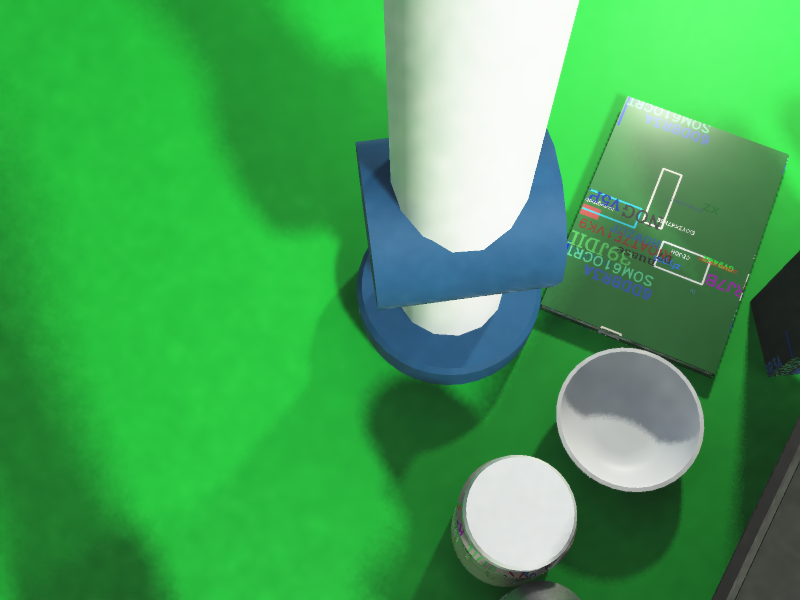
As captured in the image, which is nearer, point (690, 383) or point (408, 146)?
point (408, 146)

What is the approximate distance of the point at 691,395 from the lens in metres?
0.682

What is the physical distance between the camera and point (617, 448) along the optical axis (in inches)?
27.32

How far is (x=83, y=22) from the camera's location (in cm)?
83.9

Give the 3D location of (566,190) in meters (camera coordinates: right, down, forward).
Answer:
(0.138, -0.091, 0.775)

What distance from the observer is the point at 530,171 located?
0.500 m

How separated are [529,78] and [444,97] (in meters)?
0.037

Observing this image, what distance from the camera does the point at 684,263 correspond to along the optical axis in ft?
2.422

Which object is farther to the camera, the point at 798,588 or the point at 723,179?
the point at 723,179

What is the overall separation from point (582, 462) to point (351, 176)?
0.300m

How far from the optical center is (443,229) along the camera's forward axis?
20.69 inches

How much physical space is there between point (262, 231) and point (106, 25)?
0.834 feet

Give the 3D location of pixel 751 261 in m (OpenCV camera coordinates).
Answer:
(0.279, -0.031, 0.738)

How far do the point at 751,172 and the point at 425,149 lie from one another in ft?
1.380

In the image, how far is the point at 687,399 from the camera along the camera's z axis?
0.688 m

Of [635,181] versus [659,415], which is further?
[635,181]

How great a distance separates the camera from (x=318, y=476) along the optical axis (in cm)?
69.3

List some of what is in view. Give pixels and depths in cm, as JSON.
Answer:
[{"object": "bowl", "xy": [630, 420], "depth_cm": 70.1}]
